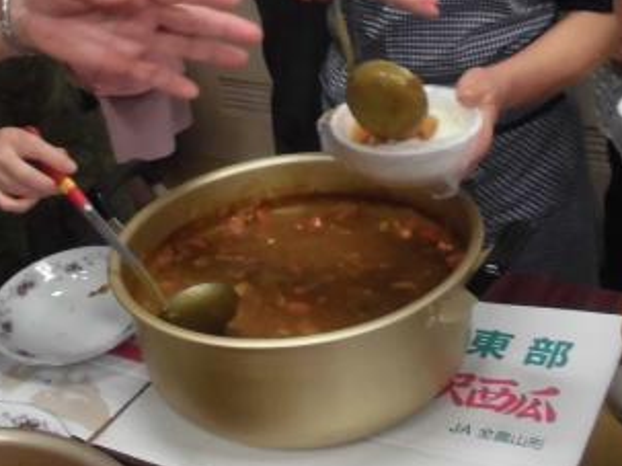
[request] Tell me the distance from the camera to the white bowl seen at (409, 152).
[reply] roughly 1.51 metres
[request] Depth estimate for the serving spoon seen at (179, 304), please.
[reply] roughly 1.44 metres
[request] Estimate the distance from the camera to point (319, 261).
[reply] roughly 1.59 metres
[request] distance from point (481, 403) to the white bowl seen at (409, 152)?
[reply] roughly 0.26 metres
